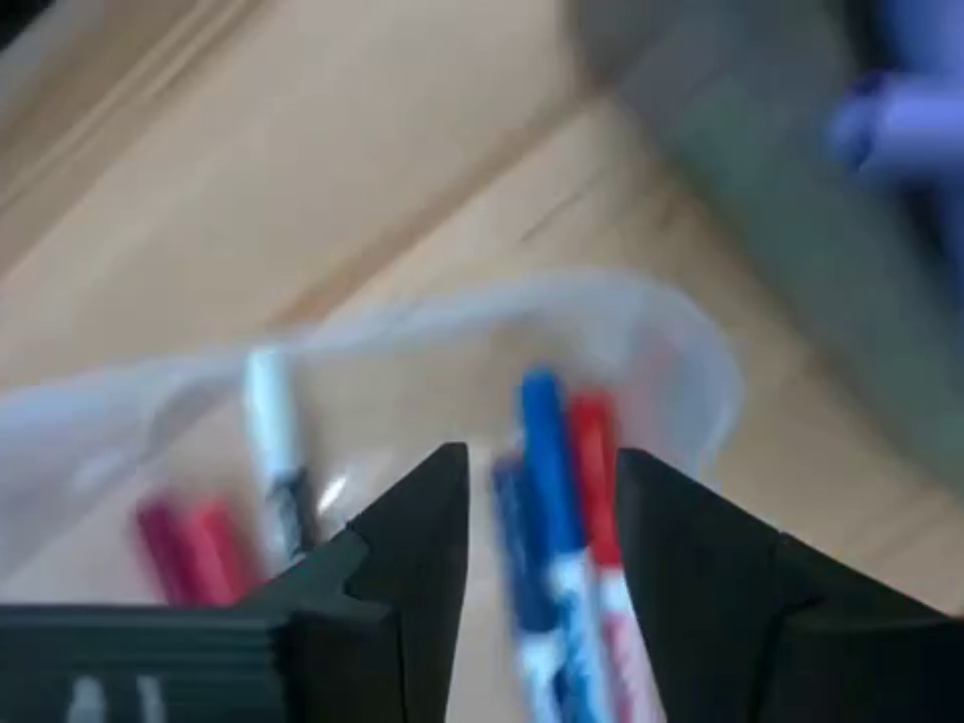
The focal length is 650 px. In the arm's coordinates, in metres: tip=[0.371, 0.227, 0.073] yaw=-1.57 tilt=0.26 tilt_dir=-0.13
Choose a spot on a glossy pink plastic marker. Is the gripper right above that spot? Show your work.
Glossy pink plastic marker: at (591, 412)
Going straight down, the gripper lands at: (530, 429)
Offset right in the image ~ 0.015 m
Offset up in the image ~ 0.004 m
Image right, in the arm's axes = (cos(yaw), sin(yaw)) = (cos(-1.57), sin(-1.57)) = (0.001, -1.000)
Image up, in the arm's axes = (-sin(yaw), cos(yaw)) = (1.000, 0.001)
Move = offset right * image right + offset up * image up = 0.015 * (0.001, -1.000) + 0.004 * (1.000, 0.001) = (0.004, -0.015) m
New position = tip + move = (0.371, 0.227) + (0.004, -0.015) = (0.375, 0.212) m
Distance to move = sqrt(0.004**2 + (-0.015)**2) = 0.016 m
Lined up (within 0.02 m)? 0.016 < 0.02, so yes
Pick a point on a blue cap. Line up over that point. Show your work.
Blue cap: at (551, 462)
Going straight down, the gripper lands at: (530, 429)
Offset right in the image ~ 0.005 m
Offset up in the image ~ -0.008 m
Image right, in the arm's axes = (cos(yaw), sin(yaw)) = (cos(-1.57), sin(-1.57)) = (0.001, -1.000)
Image up, in the arm's axes = (-sin(yaw), cos(yaw)) = (1.000, 0.001)
Move = offset right * image right + offset up * image up = 0.005 * (0.001, -1.000) + (-0.008) * (1.000, 0.001) = (-0.008, -0.005) m
New position = tip + move = (0.371, 0.227) + (-0.008, -0.005) = (0.363, 0.222) m
Distance to move = sqrt((-0.008)**2 + (-0.005)**2) = 0.009 m
Lined up before moving (within 0.02 m)? 0.009 < 0.02, so yes
